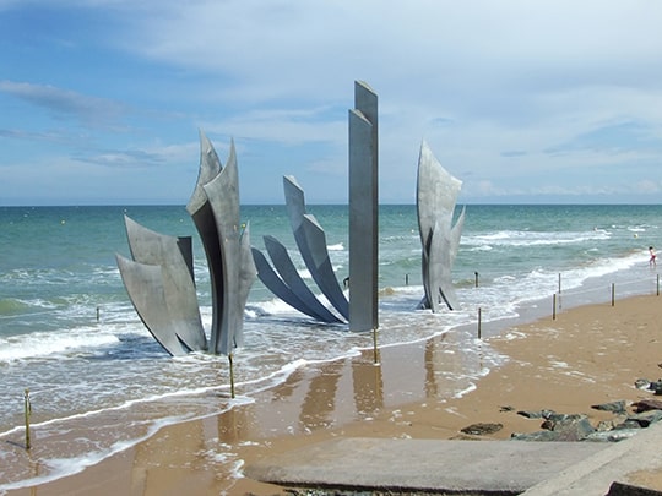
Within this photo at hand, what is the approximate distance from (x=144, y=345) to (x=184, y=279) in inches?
83.0

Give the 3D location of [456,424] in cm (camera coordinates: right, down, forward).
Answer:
(157, 220, 944)

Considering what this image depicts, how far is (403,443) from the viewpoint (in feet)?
25.3

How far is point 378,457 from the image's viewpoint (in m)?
7.28

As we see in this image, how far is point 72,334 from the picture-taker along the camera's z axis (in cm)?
1612

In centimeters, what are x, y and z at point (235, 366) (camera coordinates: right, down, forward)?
(-164, 205, 1299)

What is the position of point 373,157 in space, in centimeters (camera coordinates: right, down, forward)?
(88, -190, 1582)

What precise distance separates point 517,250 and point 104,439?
112 ft

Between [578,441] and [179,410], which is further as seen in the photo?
[179,410]

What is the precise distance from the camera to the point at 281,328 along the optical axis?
1723 centimetres

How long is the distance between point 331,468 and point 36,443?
4.00 metres

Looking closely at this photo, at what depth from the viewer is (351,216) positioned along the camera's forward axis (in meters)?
15.8

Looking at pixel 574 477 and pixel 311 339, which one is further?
pixel 311 339

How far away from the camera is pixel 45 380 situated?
12247mm

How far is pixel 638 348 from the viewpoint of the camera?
46.8 ft

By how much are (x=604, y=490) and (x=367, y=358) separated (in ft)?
29.6

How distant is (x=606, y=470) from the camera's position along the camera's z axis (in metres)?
5.08

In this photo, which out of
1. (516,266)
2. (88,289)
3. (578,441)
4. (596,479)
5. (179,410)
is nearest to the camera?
(596,479)

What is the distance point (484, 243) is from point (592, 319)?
29.3 metres

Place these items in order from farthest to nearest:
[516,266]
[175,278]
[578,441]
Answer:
[516,266], [175,278], [578,441]

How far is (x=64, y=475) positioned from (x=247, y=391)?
3.80 metres

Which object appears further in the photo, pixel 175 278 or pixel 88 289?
pixel 88 289

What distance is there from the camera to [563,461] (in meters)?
6.53
